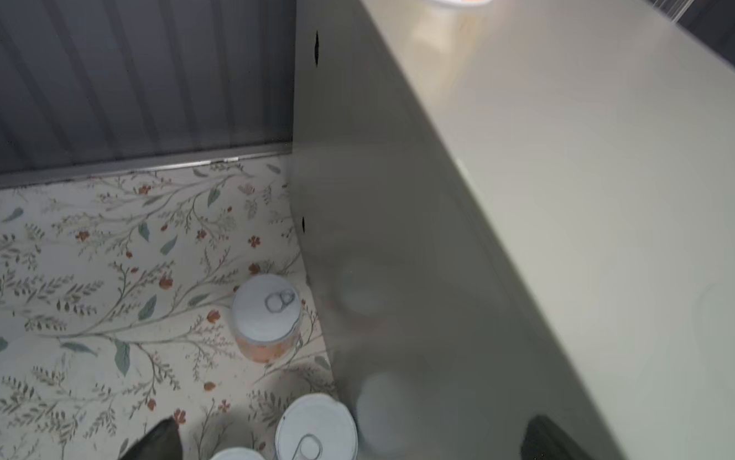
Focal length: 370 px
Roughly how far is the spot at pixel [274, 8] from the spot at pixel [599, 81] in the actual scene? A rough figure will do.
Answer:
roughly 0.41 meters
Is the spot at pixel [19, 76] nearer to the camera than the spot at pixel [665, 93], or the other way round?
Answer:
the spot at pixel [665, 93]
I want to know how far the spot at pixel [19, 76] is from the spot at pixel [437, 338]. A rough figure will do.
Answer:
roughly 0.56 meters
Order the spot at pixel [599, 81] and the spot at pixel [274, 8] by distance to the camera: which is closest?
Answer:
the spot at pixel [599, 81]
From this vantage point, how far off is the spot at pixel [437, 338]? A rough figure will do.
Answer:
roughly 0.17 meters
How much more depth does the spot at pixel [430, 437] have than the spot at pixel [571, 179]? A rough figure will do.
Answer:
roughly 0.05 meters
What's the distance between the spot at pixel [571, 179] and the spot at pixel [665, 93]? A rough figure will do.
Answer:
roughly 0.10 meters
